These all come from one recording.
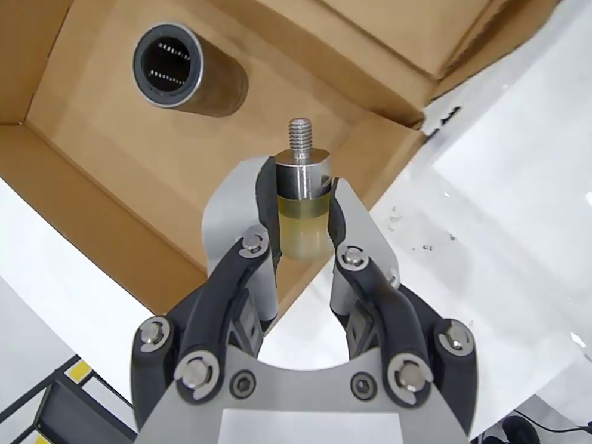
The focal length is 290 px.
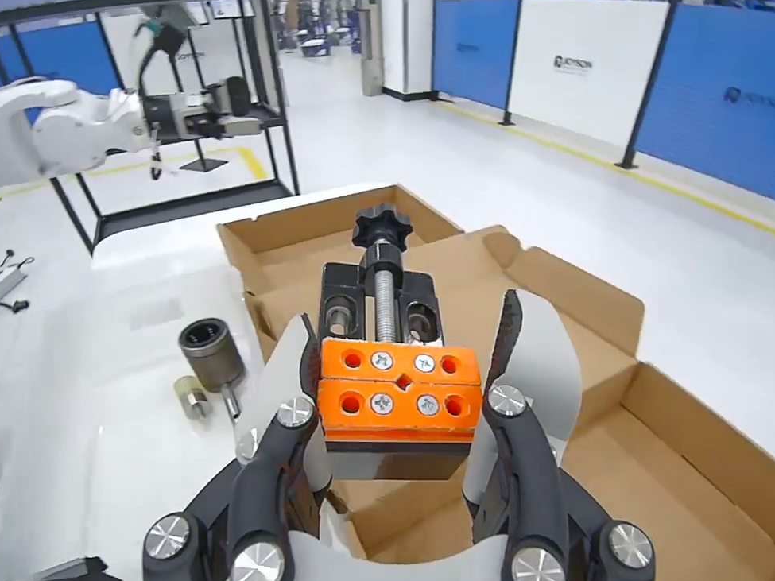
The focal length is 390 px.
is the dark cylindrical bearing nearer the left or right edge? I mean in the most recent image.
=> Left.
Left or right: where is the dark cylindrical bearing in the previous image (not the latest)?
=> Left.
